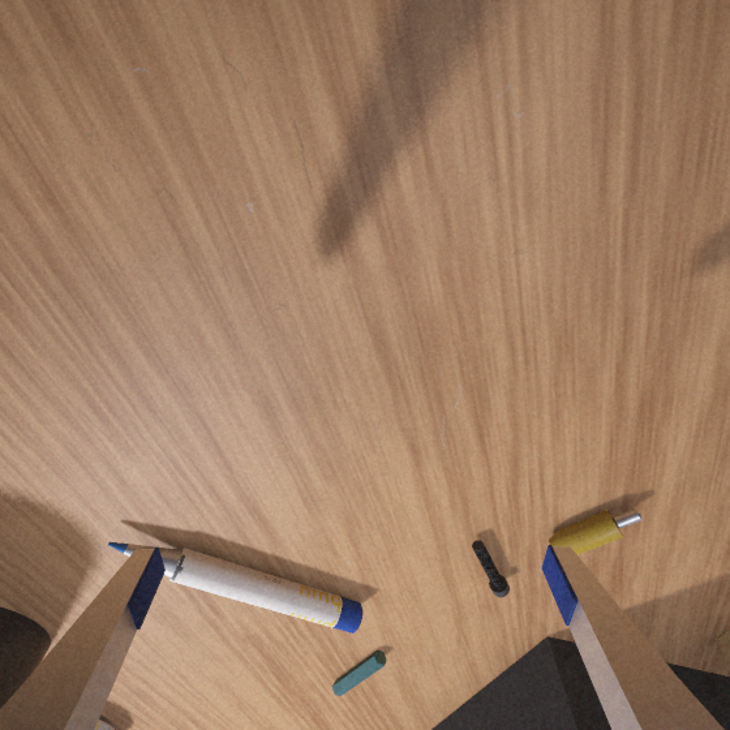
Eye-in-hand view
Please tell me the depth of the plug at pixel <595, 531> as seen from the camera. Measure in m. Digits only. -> 0.198
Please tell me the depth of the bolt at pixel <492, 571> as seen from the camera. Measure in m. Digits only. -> 0.219
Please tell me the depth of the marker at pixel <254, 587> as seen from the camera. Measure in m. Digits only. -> 0.220
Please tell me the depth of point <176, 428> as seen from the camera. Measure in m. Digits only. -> 0.178
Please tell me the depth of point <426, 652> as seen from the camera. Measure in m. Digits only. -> 0.280
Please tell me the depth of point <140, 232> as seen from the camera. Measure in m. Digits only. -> 0.135
